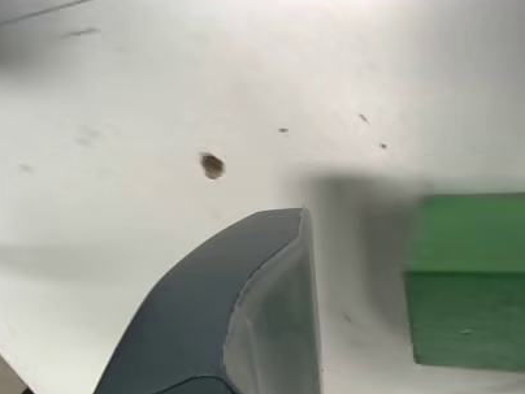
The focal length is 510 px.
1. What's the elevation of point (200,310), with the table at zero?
About 0.094m
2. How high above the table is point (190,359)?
About 0.105m
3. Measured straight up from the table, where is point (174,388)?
About 0.111m
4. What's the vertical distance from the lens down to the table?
About 0.146m
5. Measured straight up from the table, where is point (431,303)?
About 0.040m
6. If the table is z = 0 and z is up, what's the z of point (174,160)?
About 0.000m
